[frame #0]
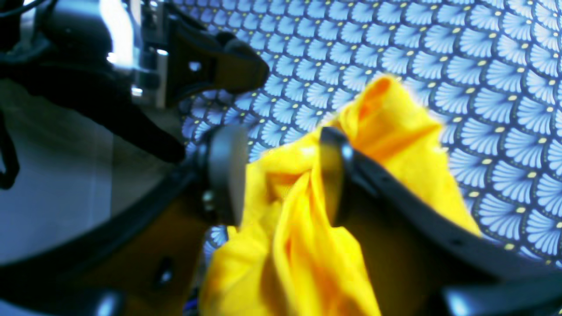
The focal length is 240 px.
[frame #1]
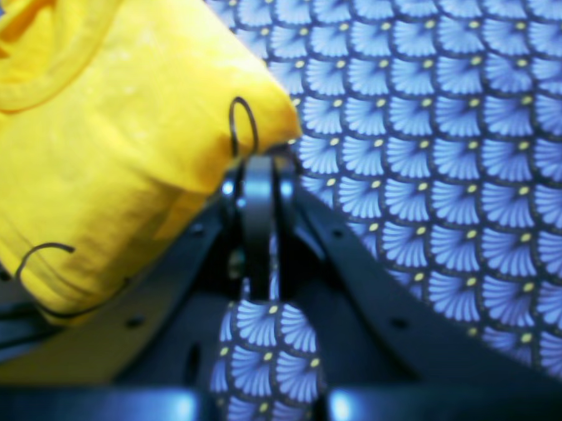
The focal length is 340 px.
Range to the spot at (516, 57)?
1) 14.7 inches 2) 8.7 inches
2
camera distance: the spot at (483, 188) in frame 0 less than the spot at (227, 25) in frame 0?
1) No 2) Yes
2
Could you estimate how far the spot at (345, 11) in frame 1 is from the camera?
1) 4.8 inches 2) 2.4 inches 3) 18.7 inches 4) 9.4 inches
4
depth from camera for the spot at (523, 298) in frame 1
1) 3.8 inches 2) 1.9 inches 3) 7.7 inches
3
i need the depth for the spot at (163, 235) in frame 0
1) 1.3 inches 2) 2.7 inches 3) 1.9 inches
2
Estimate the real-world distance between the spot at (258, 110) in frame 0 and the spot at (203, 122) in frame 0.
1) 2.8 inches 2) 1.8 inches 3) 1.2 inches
1
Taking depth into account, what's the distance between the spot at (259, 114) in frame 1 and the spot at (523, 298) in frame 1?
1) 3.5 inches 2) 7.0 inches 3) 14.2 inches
2
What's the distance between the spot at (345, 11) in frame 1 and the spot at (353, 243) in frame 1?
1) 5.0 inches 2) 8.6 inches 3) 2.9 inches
2
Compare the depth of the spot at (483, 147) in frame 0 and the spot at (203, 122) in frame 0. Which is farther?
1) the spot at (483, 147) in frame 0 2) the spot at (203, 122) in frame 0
2
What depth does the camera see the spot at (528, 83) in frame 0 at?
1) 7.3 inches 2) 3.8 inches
1
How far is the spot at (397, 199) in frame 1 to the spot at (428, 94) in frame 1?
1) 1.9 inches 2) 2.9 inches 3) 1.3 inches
2
